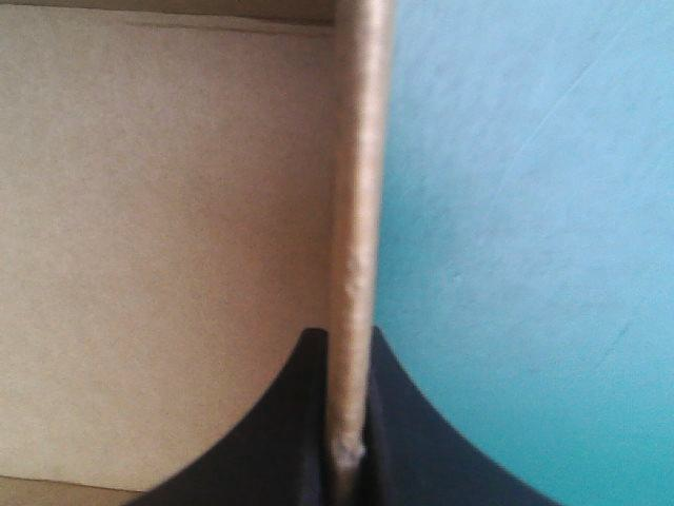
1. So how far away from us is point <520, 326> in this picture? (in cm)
I'd say 20.2 cm.
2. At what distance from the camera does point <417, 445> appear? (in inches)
2.9 in.
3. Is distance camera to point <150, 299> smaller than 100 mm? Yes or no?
no
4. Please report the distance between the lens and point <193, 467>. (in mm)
That's 67 mm.
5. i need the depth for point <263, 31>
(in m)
I'd say 0.164 m.
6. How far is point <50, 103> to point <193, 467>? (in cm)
Best guess: 14.9 cm.
